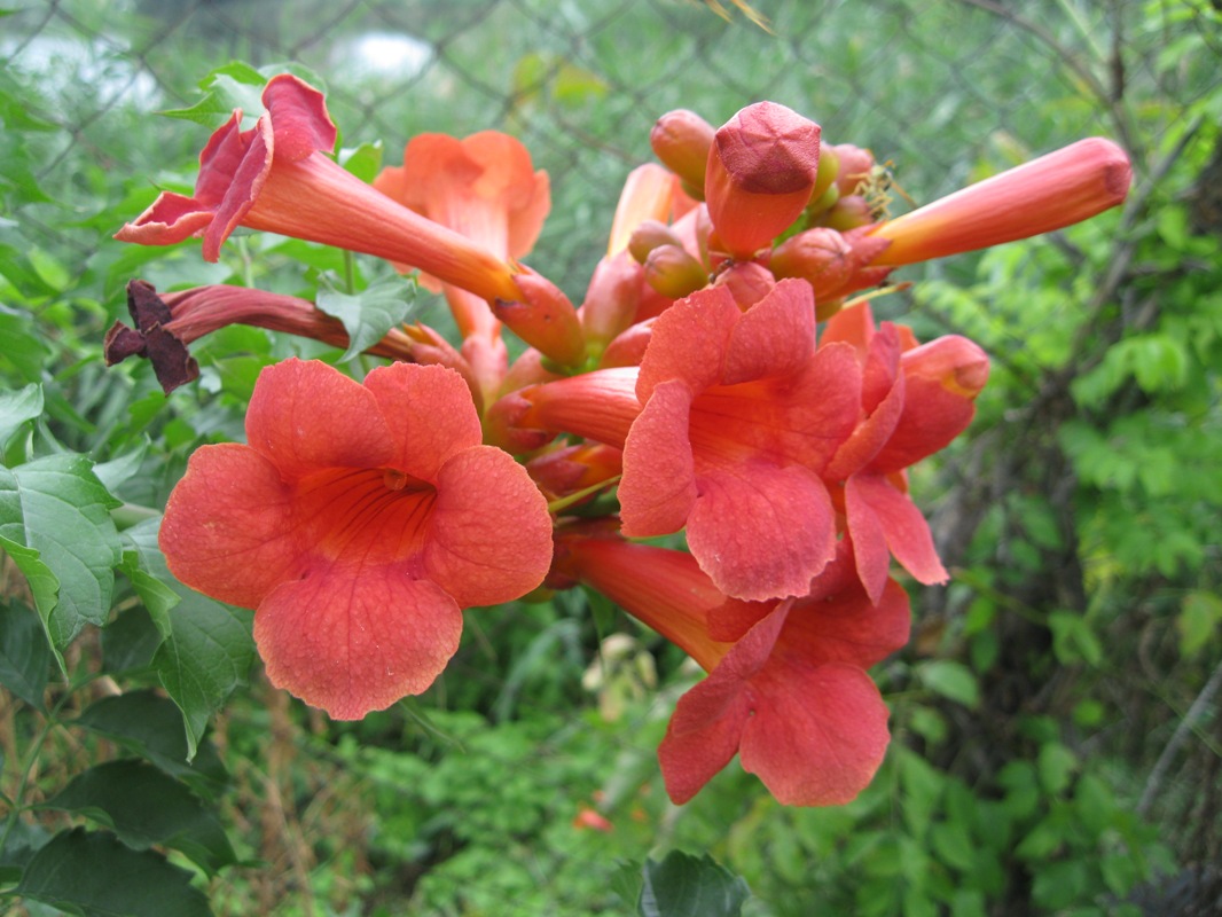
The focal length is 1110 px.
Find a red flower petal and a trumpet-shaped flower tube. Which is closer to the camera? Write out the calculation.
Red flower petal: at (357, 637), depth ~ 13.7 cm
Trumpet-shaped flower tube: at (310, 200), depth ~ 16.5 cm
Compare the depths: 13.7 < 16.5
Closer: red flower petal
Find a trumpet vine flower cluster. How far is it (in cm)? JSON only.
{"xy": [589, 420], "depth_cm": 16.0}
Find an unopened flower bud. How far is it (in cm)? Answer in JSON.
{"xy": [1013, 203], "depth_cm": 17.6}
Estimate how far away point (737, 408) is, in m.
0.166
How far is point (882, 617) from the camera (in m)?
0.172
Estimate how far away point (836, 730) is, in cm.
16.2
